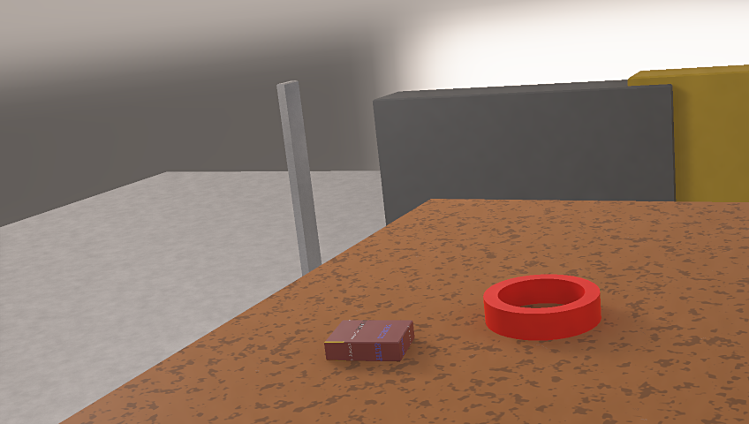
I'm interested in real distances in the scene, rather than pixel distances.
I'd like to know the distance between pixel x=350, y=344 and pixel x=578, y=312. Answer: about 8 inches
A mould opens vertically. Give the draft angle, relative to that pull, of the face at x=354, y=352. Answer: about 0°
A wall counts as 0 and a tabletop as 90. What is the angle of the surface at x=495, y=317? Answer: about 0°
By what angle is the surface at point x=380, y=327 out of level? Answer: about 0°
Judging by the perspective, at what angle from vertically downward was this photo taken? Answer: about 76°
